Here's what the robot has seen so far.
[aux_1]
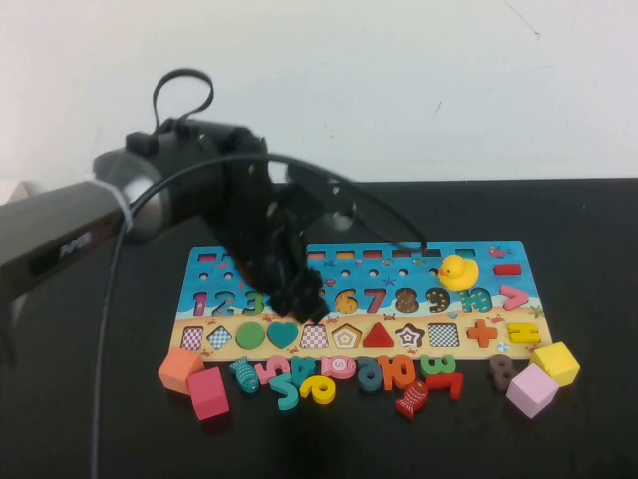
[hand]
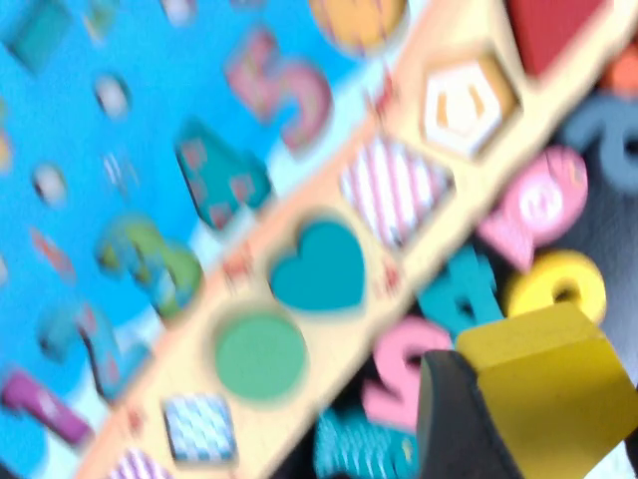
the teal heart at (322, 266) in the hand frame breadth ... 1.2 in.
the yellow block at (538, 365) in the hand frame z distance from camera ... 4.1 in.
